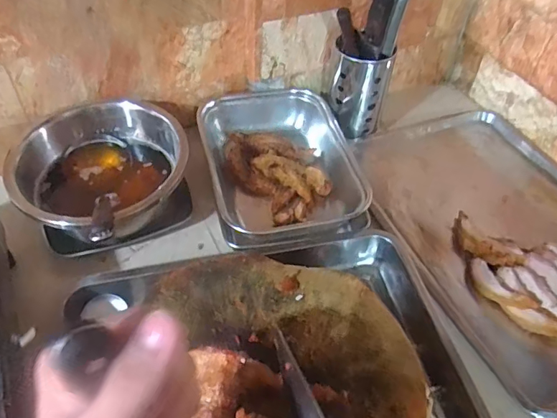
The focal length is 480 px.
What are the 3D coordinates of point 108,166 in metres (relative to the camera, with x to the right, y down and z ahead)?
(-0.250, -0.063, 0.700)

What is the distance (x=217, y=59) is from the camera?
758mm

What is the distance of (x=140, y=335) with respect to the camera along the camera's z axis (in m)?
0.21

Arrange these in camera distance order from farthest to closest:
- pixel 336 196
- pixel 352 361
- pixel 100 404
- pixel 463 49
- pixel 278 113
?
1. pixel 463 49
2. pixel 278 113
3. pixel 336 196
4. pixel 352 361
5. pixel 100 404

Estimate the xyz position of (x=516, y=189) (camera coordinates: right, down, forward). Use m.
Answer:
(0.384, -0.031, 0.775)

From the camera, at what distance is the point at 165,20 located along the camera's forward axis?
26.85 inches

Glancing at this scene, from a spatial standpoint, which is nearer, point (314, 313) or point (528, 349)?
point (314, 313)

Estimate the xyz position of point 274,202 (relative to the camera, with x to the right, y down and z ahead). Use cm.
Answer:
(-0.6, -0.9, 72.5)

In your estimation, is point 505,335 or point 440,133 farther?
point 440,133

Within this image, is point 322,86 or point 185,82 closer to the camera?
point 185,82

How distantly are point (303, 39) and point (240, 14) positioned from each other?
108 mm

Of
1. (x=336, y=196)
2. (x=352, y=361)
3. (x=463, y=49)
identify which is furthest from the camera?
(x=463, y=49)

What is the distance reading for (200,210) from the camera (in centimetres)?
70.2

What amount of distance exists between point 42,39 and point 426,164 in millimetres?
608

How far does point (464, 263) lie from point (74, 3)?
0.63 m

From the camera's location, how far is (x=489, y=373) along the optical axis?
0.58 m

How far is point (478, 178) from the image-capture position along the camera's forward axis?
0.79 metres

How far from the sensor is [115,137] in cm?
72.0

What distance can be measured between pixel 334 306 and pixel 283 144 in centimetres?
34.3

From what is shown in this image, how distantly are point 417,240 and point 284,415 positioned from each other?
0.38 m

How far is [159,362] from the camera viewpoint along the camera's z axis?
8.10 inches

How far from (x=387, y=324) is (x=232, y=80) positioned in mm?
478

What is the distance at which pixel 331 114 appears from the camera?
78.9cm
